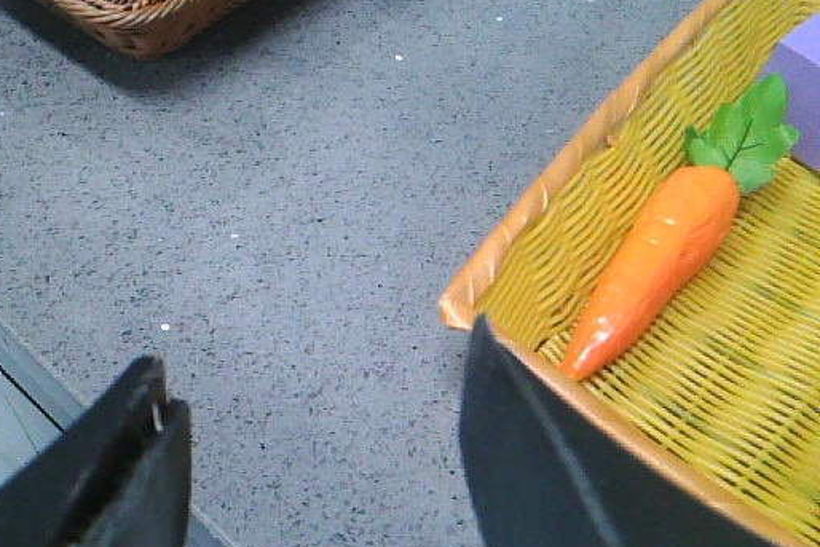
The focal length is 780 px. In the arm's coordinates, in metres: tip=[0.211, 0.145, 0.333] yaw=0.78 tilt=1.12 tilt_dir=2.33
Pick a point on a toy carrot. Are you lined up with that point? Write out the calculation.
Toy carrot: at (683, 220)
Where the gripper would land, going straight down: below the image
Error right in the image ~ 0.179 m
Error up in the image ~ 0.191 m
Image right, in the arm's axes = (cos(yaw), sin(yaw)) = (cos(0.78), sin(0.78)) = (0.711, 0.703)
Image up, in the arm's axes = (-sin(yaw), cos(yaw)) = (-0.703, 0.711)
Move = error right * image right + error up * image up = 0.179 * (0.711, 0.703) + 0.191 * (-0.703, 0.711) = (-0.007, 0.262) m
Target = tip + move = (0.211, 0.145) + (-0.007, 0.262) = (0.204, 0.407) m
Length of the move = sqrt((-0.007)**2 + 0.262**2) = 0.262 m
Lined up (within 0.02 m)? 0.262 >= 0.02, so no
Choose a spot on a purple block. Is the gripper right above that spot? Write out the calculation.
Purple block: at (796, 53)
Where the gripper would land, going straight down: below the image
Error right in the image ~ 0.254 m
Error up in the image ~ 0.277 m
Image right, in the arm's axes = (cos(yaw), sin(yaw)) = (cos(0.78), sin(0.78)) = (0.711, 0.703)
Image up, in the arm's axes = (-sin(yaw), cos(yaw)) = (-0.703, 0.711)
Move = error right * image right + error up * image up = 0.254 * (0.711, 0.703) + 0.277 * (-0.703, 0.711) = (-0.014, 0.376) m
Target = tip + move = (0.211, 0.145) + (-0.014, 0.376) = (0.197, 0.521) m
Length of the move = sqrt((-0.014)**2 + 0.376**2) = 0.376 m
Lined up (within 0.02 m)? 0.376 >= 0.02, so no
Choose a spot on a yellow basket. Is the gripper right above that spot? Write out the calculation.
Yellow basket: at (712, 399)
Where the gripper would land, going straight down: below the image
Error right in the image ~ 0.181 m
Error up in the image ~ 0.119 m
Image right, in the arm's axes = (cos(yaw), sin(yaw)) = (cos(0.78), sin(0.78)) = (0.711, 0.703)
Image up, in the arm's axes = (-sin(yaw), cos(yaw)) = (-0.703, 0.711)
Move = error right * image right + error up * image up = 0.181 * (0.711, 0.703) + 0.119 * (-0.703, 0.711) = (0.045, 0.212) m
Target = tip + move = (0.211, 0.145) + (0.045, 0.212) = (0.256, 0.357) m
Length of the move = sqrt(0.045**2 + 0.212**2) = 0.217 m
Lined up (within 0.02 m)? 0.217 >= 0.02, so no
